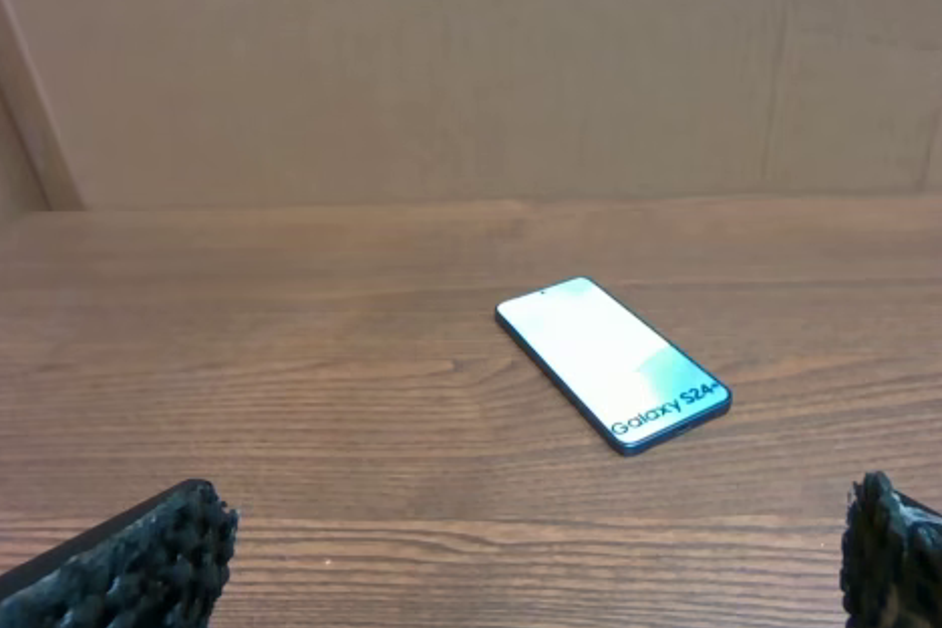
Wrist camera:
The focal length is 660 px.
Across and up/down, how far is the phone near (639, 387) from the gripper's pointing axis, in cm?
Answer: Right: 5.2 centimeters, then down: 14.0 centimeters.
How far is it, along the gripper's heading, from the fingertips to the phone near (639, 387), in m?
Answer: 0.233 meters.
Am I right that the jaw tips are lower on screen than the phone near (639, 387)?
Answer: Yes.
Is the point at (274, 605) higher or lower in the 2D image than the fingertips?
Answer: Lower.
